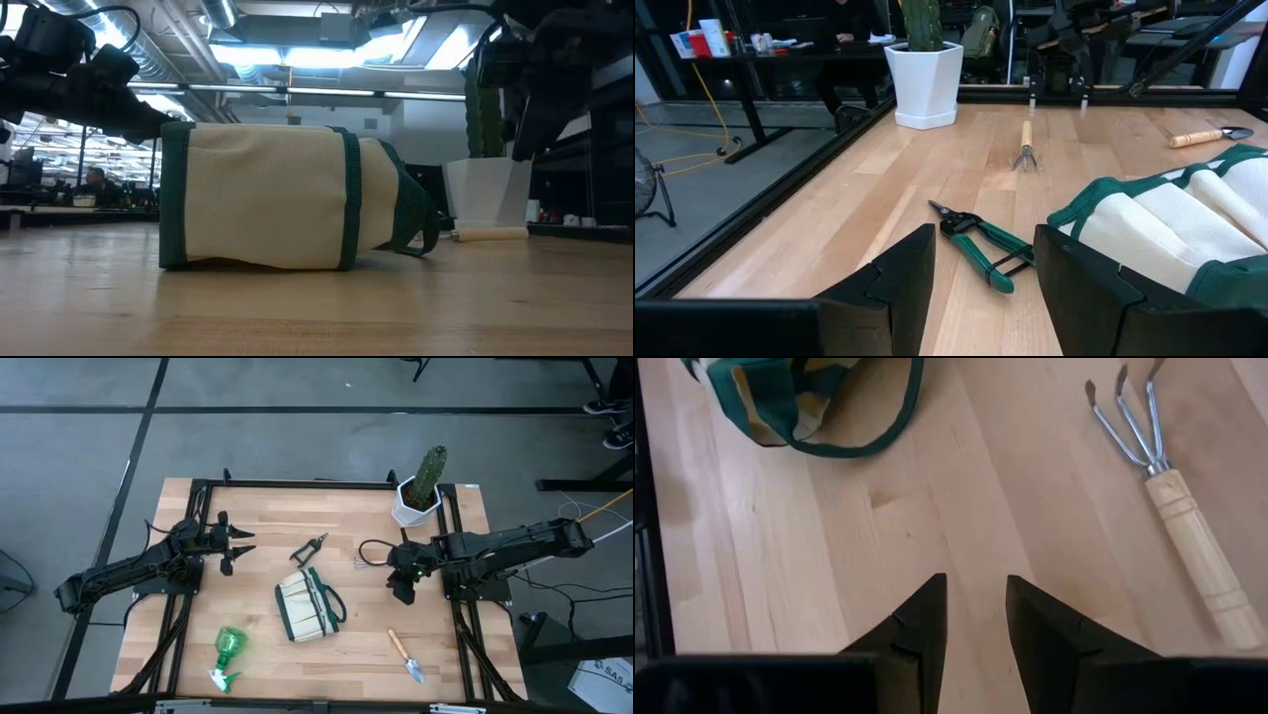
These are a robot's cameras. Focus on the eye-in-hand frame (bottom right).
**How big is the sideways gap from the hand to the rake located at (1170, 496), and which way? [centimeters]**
Right: 10.7 centimeters.

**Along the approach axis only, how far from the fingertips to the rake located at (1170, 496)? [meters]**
0.071 meters.

